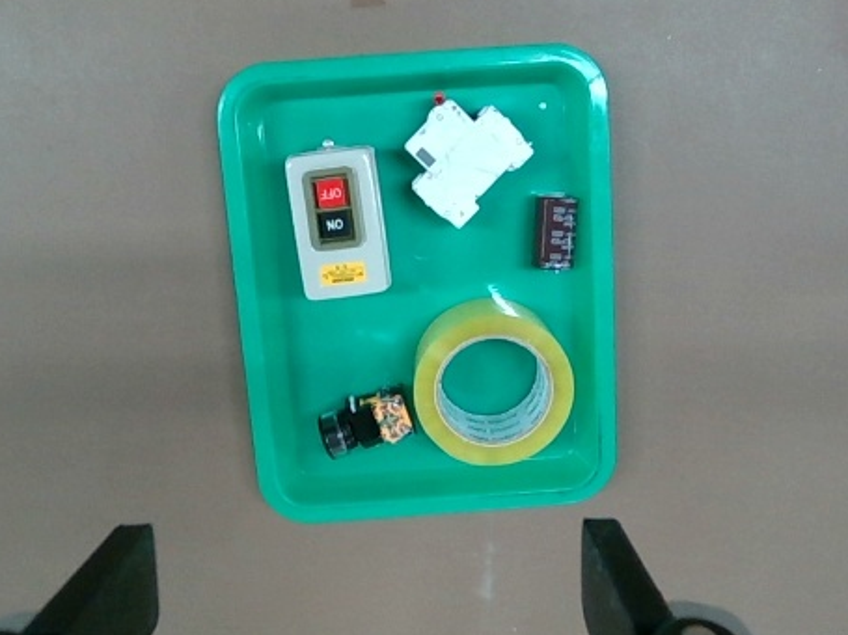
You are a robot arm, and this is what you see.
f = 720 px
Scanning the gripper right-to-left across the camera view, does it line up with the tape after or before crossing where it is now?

Before.

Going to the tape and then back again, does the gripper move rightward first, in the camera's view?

Yes.

